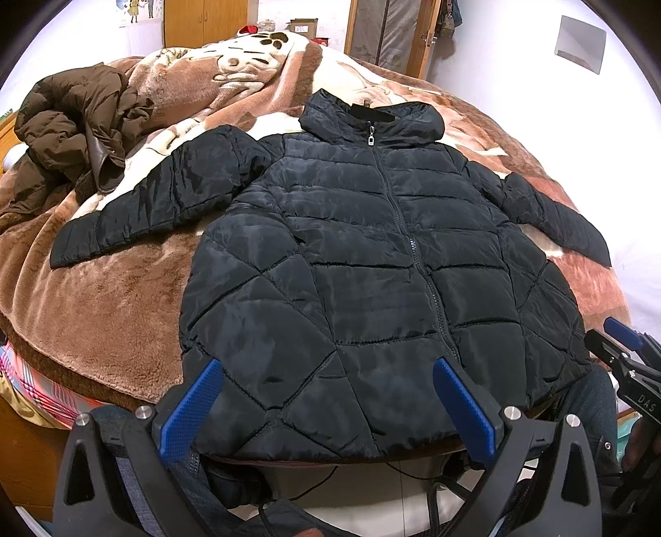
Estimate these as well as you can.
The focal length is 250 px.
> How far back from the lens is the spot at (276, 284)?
About 229 millimetres
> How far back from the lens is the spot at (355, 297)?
About 242 millimetres
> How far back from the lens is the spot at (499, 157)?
About 537 millimetres
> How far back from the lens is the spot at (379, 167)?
About 368 millimetres
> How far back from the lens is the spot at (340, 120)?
About 426 millimetres
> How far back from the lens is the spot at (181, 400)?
About 73 millimetres
